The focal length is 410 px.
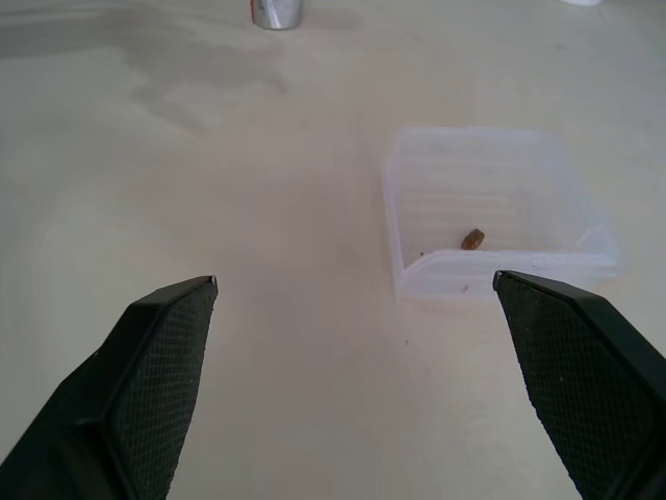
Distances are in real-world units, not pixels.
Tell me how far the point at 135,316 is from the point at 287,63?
1.116 ft

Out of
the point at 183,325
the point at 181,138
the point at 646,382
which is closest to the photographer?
the point at 646,382

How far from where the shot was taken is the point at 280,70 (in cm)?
35.3

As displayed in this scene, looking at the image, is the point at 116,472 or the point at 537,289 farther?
the point at 537,289

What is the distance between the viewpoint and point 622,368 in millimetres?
61

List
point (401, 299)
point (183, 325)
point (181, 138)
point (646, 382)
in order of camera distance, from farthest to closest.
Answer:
point (181, 138) > point (401, 299) > point (183, 325) > point (646, 382)

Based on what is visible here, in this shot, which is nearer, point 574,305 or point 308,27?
point 574,305

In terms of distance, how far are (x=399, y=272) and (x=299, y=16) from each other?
0.304 metres

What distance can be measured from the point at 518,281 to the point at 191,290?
73 mm

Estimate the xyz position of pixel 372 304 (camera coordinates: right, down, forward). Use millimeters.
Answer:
(23, 29, 212)

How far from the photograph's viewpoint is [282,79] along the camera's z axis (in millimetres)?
346

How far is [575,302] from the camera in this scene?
73 millimetres

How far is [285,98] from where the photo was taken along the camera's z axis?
1.087 feet

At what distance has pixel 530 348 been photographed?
8.7 centimetres

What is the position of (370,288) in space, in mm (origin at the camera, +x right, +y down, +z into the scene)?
(24, 21, 220)

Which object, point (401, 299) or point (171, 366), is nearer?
point (171, 366)

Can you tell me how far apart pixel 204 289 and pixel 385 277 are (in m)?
0.143

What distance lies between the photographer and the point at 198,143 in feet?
0.965

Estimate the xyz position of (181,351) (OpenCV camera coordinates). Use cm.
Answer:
(-2.8, 2.0, 7.9)

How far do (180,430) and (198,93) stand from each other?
0.306 m

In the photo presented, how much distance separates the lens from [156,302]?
76mm

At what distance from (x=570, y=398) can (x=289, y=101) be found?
30.4 centimetres

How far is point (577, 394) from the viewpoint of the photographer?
71 mm
